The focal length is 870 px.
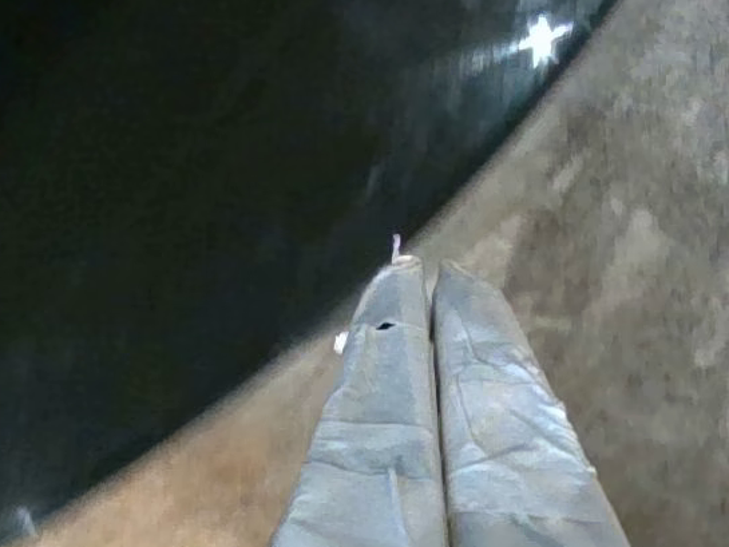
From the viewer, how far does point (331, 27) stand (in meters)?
0.235

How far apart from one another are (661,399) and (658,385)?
0.011m

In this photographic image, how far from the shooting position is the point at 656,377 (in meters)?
0.673

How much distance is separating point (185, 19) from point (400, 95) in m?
0.062

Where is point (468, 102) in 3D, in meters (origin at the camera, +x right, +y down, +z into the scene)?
(0.027, -0.044, 0.231)

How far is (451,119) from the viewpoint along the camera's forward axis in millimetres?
229

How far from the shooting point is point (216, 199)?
0.221m

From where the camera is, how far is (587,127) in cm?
71.5

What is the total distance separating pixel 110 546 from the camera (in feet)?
2.012

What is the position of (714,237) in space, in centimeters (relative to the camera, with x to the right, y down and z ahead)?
(28.1, -2.7, 70.2)

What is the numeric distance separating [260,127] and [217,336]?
0.056 metres

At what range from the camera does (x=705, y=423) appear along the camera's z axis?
2.191ft

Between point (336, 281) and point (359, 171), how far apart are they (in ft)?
0.097

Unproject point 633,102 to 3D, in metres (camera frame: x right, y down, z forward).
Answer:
(0.220, -0.138, 0.723)

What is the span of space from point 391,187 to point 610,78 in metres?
0.559

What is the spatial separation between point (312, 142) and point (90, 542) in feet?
1.605

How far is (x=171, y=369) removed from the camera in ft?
0.673

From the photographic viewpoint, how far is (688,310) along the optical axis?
0.687m
